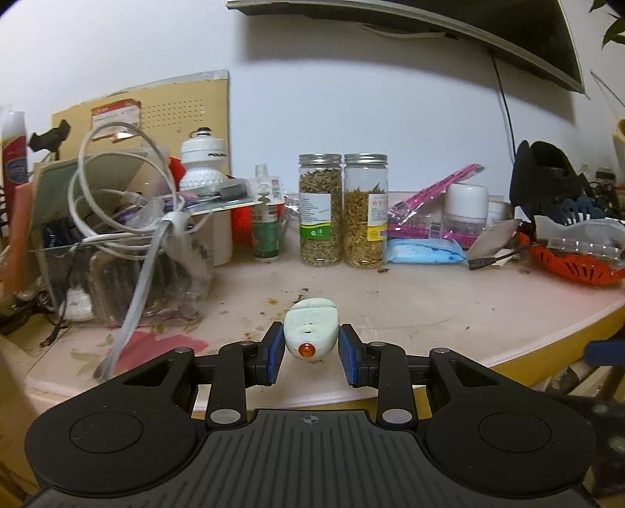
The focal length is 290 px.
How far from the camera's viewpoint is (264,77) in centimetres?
47.7

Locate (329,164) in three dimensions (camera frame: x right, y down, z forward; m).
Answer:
(0.025, -0.131, 0.371)

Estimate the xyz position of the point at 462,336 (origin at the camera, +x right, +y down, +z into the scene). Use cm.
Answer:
(13.0, 6.3, 22.0)

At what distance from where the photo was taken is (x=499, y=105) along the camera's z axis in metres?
0.540

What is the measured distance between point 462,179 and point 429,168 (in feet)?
0.330

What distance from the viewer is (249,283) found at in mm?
352

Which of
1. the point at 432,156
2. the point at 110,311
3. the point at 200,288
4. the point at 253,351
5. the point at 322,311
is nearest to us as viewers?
the point at 253,351

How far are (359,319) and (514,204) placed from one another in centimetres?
35.2

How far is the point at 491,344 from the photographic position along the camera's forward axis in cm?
20.3

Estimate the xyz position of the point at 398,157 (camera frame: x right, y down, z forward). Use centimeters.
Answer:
(18.1, -22.0, 55.8)

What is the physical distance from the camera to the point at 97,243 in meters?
0.205

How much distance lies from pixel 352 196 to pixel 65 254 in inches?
13.58

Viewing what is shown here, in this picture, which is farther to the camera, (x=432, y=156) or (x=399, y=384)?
(x=432, y=156)

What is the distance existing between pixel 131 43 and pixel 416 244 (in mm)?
699

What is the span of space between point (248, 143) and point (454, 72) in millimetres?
500

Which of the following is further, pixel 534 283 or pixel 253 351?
pixel 534 283

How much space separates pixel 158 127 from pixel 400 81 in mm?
494

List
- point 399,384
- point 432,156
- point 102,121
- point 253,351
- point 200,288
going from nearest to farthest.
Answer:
point 399,384, point 253,351, point 200,288, point 102,121, point 432,156

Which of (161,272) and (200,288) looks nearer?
(161,272)

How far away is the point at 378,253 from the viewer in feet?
1.275

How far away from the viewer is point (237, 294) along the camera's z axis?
31.8 centimetres

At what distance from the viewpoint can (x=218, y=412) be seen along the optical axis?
0.062 meters

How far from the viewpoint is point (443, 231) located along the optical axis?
1.488 ft
